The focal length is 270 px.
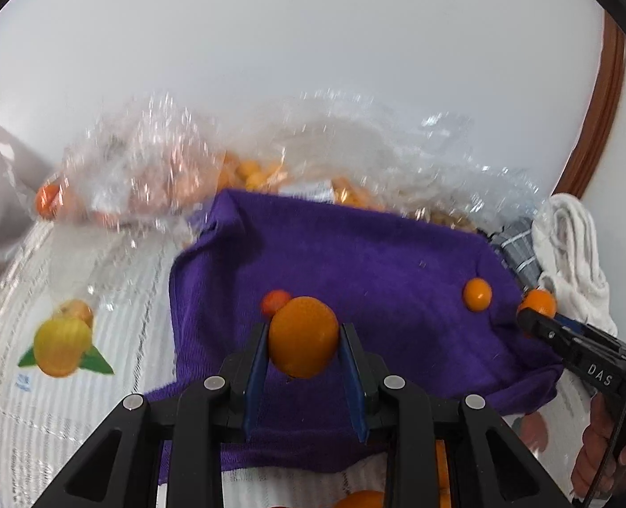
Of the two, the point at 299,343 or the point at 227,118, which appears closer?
the point at 299,343

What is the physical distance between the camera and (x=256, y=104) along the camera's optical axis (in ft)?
0.932

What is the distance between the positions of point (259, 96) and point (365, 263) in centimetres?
22.8

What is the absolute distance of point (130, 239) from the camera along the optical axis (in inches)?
8.28

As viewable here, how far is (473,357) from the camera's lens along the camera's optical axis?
0.678 ft

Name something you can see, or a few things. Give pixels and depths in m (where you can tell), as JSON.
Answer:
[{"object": "purple cloth", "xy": [352, 260], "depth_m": 0.261}, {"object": "little red fruit", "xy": [276, 300]}, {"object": "dimpled orange", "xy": [540, 300]}, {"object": "small smooth orange fruit", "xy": [302, 335], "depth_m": 0.103}]

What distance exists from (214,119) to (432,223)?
27.2 cm

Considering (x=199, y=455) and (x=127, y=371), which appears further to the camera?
(x=127, y=371)

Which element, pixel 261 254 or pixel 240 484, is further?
pixel 261 254

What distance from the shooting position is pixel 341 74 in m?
0.284

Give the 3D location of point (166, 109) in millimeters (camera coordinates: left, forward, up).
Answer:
(139, 208, 140)

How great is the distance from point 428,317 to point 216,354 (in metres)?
0.184

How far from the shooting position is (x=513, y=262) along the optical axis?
318 mm

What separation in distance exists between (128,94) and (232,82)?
5.59 inches

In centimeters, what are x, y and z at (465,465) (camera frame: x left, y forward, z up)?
(-3.9, 4.5, -5.2)

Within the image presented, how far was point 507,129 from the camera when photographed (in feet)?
1.145

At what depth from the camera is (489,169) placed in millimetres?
356

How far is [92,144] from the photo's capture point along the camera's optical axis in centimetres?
17.9
